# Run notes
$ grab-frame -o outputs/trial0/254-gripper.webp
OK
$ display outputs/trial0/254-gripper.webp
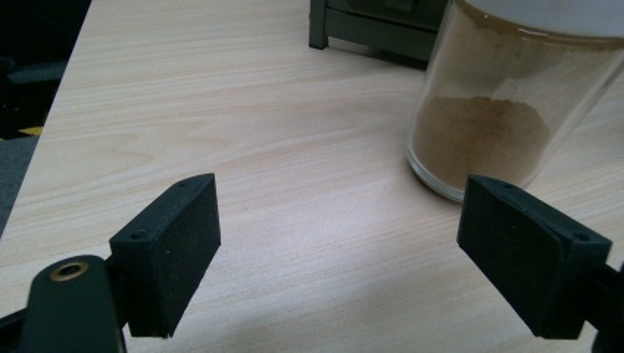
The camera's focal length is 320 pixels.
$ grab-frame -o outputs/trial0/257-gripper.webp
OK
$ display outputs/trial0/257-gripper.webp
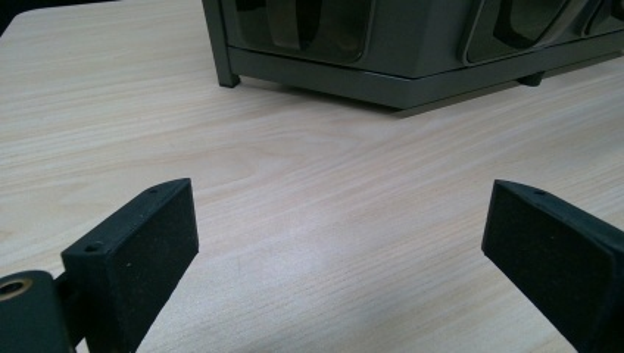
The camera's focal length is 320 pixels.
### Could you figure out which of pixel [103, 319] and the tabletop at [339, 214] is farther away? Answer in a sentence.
It's the tabletop at [339, 214].

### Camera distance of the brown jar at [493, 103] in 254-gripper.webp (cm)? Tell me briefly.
Roughly 9.8 cm.

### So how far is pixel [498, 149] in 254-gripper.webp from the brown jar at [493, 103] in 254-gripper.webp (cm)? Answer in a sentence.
It's about 1.8 cm.

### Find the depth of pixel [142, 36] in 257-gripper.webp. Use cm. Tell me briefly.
Roughly 28.7 cm.

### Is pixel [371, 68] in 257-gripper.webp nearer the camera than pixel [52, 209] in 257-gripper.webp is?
No

